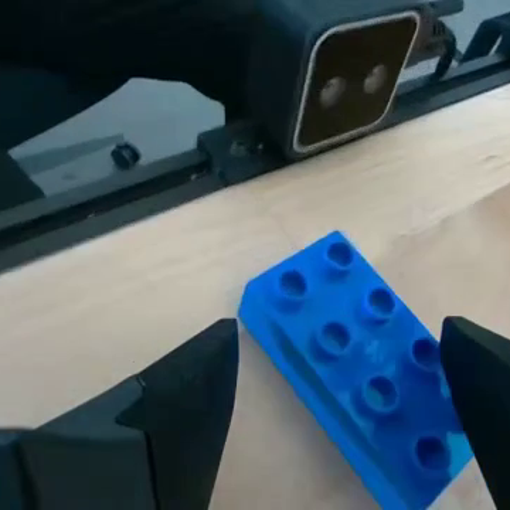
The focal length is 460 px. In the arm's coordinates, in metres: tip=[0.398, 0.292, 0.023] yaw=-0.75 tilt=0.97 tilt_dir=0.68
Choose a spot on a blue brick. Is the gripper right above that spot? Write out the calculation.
Blue brick: at (357, 370)
Where the gripper would land: (331, 349)
Error right in the image ~ 0.007 m
Error up in the image ~ -0.004 m
Image right, in the arm's axes = (cos(yaw), sin(yaw)) = (cos(-0.75), sin(-0.75)) = (0.732, -0.682)
Image up, in the arm's axes = (-sin(yaw), cos(yaw)) = (0.682, 0.732)
Move = error right * image right + error up * image up = 0.007 * (0.732, -0.682) + (-0.004) * (0.682, 0.732) = (0.002, -0.008) m
Target = tip + move = (0.398, 0.292) + (0.002, -0.008) = (0.400, 0.284) m
Length of the move = sqrt(0.002**2 + (-0.008)**2) = 0.008 m
Lined up (within 0.02 m)? 0.008 < 0.02, so yes
